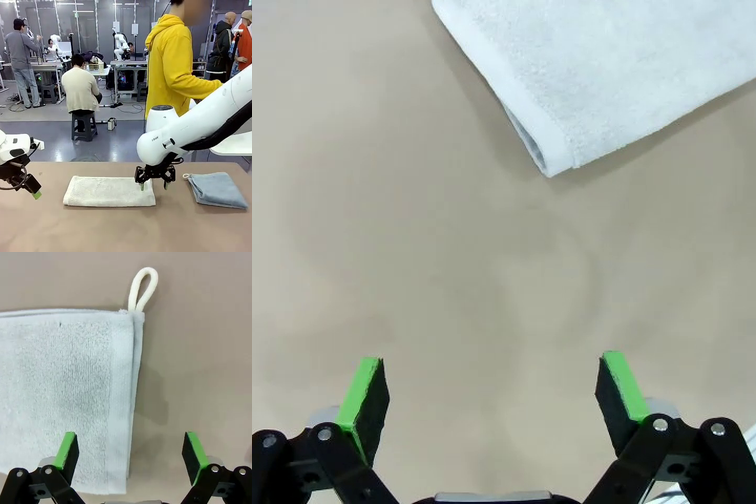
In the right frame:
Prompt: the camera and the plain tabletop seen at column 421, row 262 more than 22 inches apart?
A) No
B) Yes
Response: A) No

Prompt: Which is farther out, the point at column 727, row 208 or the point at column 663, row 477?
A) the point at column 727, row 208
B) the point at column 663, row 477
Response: A) the point at column 727, row 208

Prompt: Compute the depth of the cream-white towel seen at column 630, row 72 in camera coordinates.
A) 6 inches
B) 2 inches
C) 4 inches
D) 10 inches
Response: D) 10 inches

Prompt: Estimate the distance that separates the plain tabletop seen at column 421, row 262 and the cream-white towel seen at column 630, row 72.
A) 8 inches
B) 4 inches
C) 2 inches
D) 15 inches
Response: A) 8 inches

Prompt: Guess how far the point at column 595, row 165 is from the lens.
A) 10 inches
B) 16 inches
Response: A) 10 inches

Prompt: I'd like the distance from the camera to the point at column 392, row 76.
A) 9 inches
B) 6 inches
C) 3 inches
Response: A) 9 inches

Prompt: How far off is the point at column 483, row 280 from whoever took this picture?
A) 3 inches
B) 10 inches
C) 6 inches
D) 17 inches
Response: B) 10 inches

